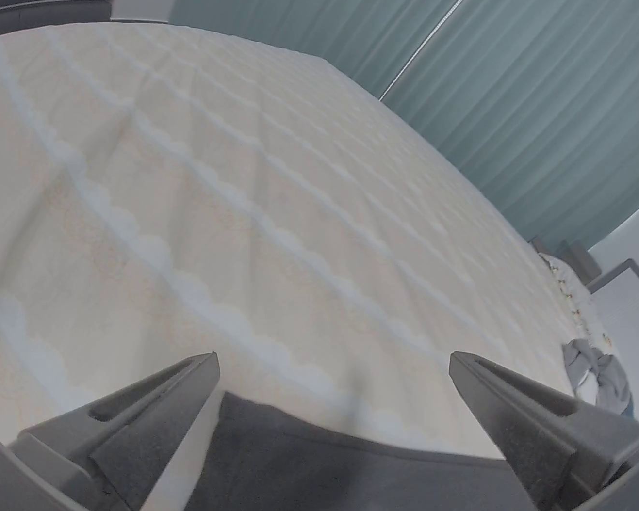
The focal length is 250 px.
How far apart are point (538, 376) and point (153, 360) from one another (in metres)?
0.47

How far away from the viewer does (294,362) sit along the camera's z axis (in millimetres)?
135

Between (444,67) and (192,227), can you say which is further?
(444,67)

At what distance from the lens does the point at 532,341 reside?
344 mm

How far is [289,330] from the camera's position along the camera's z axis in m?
0.14

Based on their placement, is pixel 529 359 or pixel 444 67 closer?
pixel 529 359

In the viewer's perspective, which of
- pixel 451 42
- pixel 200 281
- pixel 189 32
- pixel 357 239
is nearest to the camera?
pixel 200 281

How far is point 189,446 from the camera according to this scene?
86 mm

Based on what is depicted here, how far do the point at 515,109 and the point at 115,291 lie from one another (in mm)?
1646

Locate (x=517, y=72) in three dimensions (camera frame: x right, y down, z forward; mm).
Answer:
(1027, -933, 871)

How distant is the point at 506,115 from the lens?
1.02 metres

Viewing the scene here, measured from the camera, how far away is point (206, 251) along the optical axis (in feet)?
0.47

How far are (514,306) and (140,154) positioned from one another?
0.55 meters

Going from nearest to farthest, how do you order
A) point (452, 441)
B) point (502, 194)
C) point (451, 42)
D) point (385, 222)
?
point (452, 441) < point (385, 222) < point (451, 42) < point (502, 194)

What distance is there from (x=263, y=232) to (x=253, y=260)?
0.086ft

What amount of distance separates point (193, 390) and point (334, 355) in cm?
9.1

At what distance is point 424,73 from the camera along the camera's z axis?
107.0 centimetres

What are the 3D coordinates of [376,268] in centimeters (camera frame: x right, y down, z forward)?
(5.1, 1.2, 22.3)

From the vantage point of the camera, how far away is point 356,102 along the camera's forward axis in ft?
2.12

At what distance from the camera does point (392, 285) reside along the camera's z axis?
22.0cm

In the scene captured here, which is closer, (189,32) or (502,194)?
(189,32)

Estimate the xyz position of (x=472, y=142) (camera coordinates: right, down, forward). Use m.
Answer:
(0.856, -0.625, 1.174)

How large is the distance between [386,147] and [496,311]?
0.38 m
